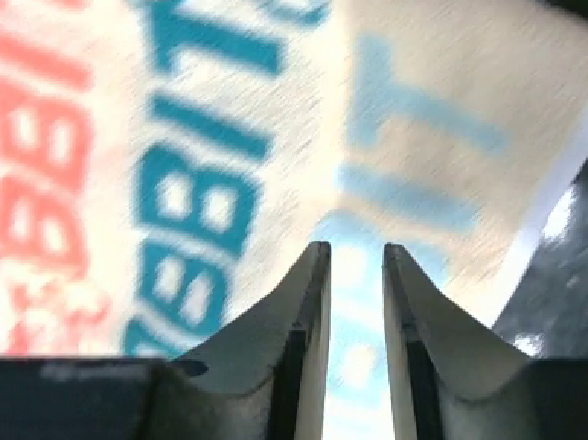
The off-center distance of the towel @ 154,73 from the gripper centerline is 5.8 cm to the left.
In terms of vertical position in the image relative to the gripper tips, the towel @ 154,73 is further up.
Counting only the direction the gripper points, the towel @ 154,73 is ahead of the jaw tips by 5.3 cm.
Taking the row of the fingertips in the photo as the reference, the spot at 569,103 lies above it.
